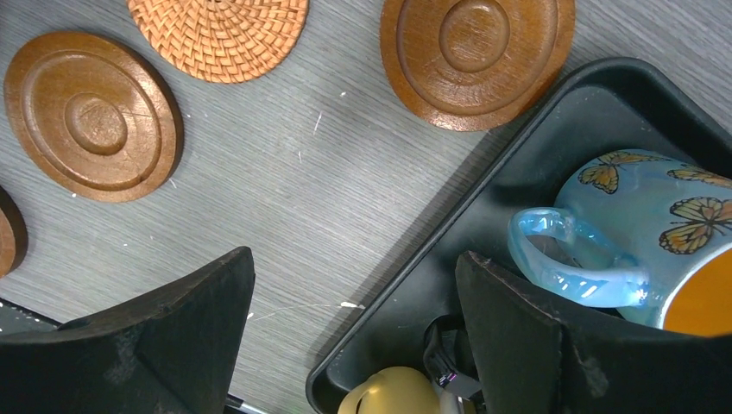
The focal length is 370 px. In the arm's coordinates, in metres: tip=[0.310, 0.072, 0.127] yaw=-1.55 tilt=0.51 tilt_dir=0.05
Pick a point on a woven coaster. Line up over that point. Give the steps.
Woven coaster: pixel (224, 39)
Spot straight below the gripper: (359, 177)
Gap right in the picture ≈ -0.080 m
Gap up in the picture ≈ 0.088 m
Picture right, in the arm's axes = (cos(yaw), sin(yaw)) = (cos(-1.55), sin(-1.55)) = (0.021, -1.000)
Picture up, in the arm's axes = (-sin(yaw), cos(yaw)) = (1.000, 0.021)
Move = gap right * picture right + gap up * picture up = -0.080 * (0.021, -1.000) + 0.088 * (1.000, 0.021) = (0.086, 0.082) m
Target = tip + move = (0.310, 0.072) + (0.086, 0.082) = (0.396, 0.154) m
Distance to move = sqrt(0.086^2 + 0.082^2) = 0.119 m
Lined up to begin with (within 0.02 m)? 0.119 >= 0.02, so no
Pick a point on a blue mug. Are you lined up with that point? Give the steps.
Blue mug: pixel (639, 216)
Spot straight below the gripper: (359, 177)
Gap right in the picture ≈ 0.139 m
Gap up in the picture ≈ 0.003 m
Picture right, in the arm's axes = (cos(yaw), sin(yaw)) = (cos(-1.55), sin(-1.55)) = (0.021, -1.000)
Picture up, in the arm's axes = (-sin(yaw), cos(yaw)) = (1.000, 0.021)
Move = gap right * picture right + gap up * picture up = 0.139 * (0.021, -1.000) + 0.003 * (1.000, 0.021) = (0.006, -0.139) m
Target = tip + move = (0.310, 0.072) + (0.006, -0.139) = (0.316, -0.067) m
Distance to move = sqrt(0.006^2 + (-0.139)^2) = 0.139 m
Lined up (within 0.02 m)? 0.139 >= 0.02, so no
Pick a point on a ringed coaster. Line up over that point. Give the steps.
Ringed coaster: pixel (95, 120)
Spot straight below the gripper: (359, 177)
Gap right in the picture ≈ -0.174 m
Gap up in the picture ≈ 0.040 m
Picture right, in the arm's axes = (cos(yaw), sin(yaw)) = (cos(-1.55), sin(-1.55)) = (0.021, -1.000)
Picture up, in the arm's axes = (-sin(yaw), cos(yaw)) = (1.000, 0.021)
Move = gap right * picture right + gap up * picture up = -0.174 * (0.021, -1.000) + 0.040 * (1.000, 0.021) = (0.036, 0.175) m
Target = tip + move = (0.310, 0.072) + (0.036, 0.175) = (0.346, 0.247) m
Distance to move = sqrt(0.036^2 + 0.175^2) = 0.179 m
Lined up to begin with (within 0.02 m)? 0.179 >= 0.02, so no
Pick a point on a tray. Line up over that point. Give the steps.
Tray: pixel (616, 107)
Spot straight below the gripper: (359, 177)
Gap right in the picture ≈ 0.162 m
Gap up in the picture ≈ 0.049 m
Picture right, in the arm's axes = (cos(yaw), sin(yaw)) = (cos(-1.55), sin(-1.55)) = (0.021, -1.000)
Picture up, in the arm's axes = (-sin(yaw), cos(yaw)) = (1.000, 0.021)
Move = gap right * picture right + gap up * picture up = 0.162 * (0.021, -1.000) + 0.049 * (1.000, 0.021) = (0.052, -0.161) m
Target = tip + move = (0.310, 0.072) + (0.052, -0.161) = (0.362, -0.089) m
Distance to move = sqrt(0.052^2 + (-0.161)^2) = 0.169 m
Lined up to begin with (within 0.02 m)? 0.169 >= 0.02, so no
